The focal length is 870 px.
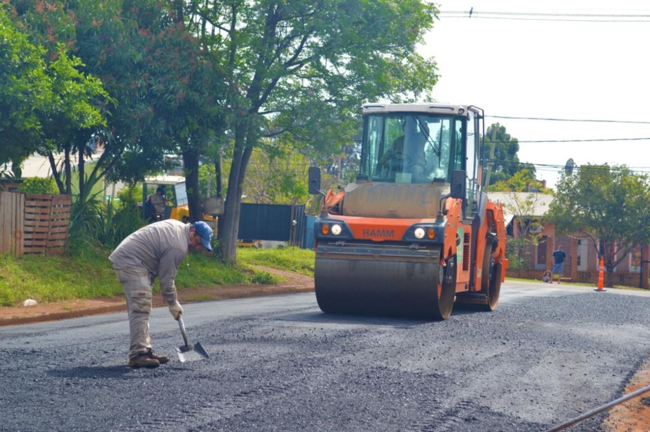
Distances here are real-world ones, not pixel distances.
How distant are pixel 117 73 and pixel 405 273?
9361 mm

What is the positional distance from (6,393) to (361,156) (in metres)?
7.90

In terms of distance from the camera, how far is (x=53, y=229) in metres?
18.0

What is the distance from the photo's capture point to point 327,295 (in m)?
12.7

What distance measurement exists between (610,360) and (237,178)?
15.0 meters

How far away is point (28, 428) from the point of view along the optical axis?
20.1 ft

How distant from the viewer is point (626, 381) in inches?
357

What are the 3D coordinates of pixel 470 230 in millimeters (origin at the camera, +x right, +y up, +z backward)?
(2362, -242, -14156)

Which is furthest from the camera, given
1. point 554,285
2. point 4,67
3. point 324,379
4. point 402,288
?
point 554,285

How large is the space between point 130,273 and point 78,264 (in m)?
9.88

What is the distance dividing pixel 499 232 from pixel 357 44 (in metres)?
7.56

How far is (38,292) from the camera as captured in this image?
15516mm

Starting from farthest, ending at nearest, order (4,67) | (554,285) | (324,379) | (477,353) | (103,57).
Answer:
(554,285), (103,57), (4,67), (477,353), (324,379)

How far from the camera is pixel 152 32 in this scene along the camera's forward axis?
19.9 metres

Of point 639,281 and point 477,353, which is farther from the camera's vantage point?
point 639,281

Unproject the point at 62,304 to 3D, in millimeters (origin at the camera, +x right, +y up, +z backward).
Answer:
(-4623, -1554, -15375)

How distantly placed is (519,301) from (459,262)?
18.5ft

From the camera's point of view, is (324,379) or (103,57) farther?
(103,57)

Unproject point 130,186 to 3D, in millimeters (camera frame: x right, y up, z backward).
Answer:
(-4926, 740, -22125)

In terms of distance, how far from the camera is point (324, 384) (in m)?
7.61

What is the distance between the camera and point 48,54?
16.5 m

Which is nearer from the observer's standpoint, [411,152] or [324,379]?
[324,379]

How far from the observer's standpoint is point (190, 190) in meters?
23.4
